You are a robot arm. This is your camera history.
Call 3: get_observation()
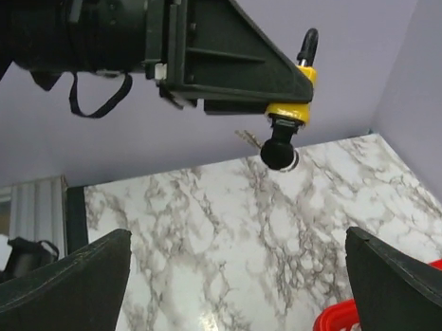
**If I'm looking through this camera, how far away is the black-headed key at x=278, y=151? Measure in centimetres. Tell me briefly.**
Approximately 24.0 cm.

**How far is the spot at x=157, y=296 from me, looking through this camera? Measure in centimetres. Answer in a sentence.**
The depth is 60.0 cm.

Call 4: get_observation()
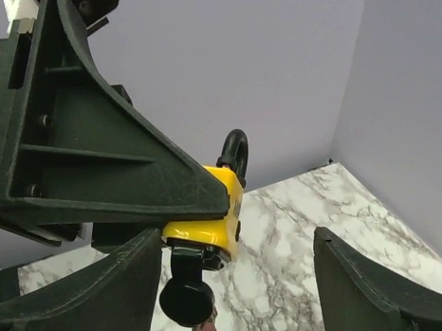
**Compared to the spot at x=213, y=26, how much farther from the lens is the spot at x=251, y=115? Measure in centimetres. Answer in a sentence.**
That's about 13.9 cm.

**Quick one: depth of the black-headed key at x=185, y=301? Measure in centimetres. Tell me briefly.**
About 14.4 cm.

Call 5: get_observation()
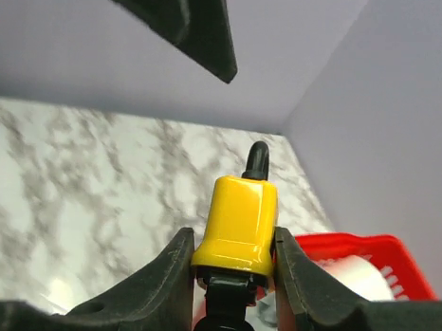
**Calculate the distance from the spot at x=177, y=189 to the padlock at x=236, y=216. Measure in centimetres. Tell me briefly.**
approx 63.5 cm

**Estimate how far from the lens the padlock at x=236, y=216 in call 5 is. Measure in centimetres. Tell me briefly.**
12.5 cm, roughly.

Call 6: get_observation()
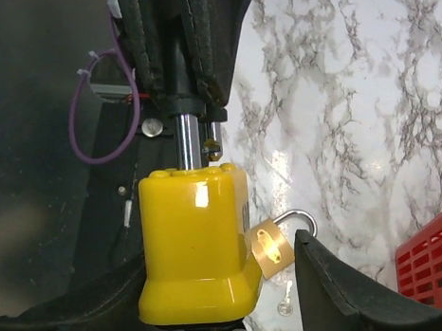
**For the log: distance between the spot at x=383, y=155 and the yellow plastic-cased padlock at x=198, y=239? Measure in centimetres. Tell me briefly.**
Roughly 52.2 cm in a straight line.

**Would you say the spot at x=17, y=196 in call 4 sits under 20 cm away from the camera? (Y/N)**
Y

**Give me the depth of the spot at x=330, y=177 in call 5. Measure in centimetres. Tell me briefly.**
87.7 cm or so.

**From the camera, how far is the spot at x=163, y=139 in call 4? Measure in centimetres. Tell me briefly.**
Estimated at 15.5 cm.

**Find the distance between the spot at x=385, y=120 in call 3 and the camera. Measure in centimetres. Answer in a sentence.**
I'd estimate 90.1 cm.

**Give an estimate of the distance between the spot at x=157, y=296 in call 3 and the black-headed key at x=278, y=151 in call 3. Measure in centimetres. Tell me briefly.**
Approximately 44.5 cm.

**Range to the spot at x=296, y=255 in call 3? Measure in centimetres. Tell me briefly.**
66.0 cm.

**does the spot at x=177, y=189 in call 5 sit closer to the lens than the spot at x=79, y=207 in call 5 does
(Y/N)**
N

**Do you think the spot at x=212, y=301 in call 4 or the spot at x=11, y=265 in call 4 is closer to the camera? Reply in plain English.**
The spot at x=212, y=301 in call 4, by the look of it.

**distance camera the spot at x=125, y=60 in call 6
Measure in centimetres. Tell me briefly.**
Roughly 58.3 cm from the viewpoint.

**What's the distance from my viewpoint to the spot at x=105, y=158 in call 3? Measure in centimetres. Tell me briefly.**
About 78.9 cm from the camera.

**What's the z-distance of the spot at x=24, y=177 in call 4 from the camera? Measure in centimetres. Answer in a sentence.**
I'd say 14.4 cm.

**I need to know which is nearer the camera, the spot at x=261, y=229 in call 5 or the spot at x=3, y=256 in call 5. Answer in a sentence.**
The spot at x=261, y=229 in call 5 is closer.

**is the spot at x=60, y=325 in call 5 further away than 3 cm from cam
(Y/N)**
Y

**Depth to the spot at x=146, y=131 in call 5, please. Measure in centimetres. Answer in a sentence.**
It's 82.7 cm away.

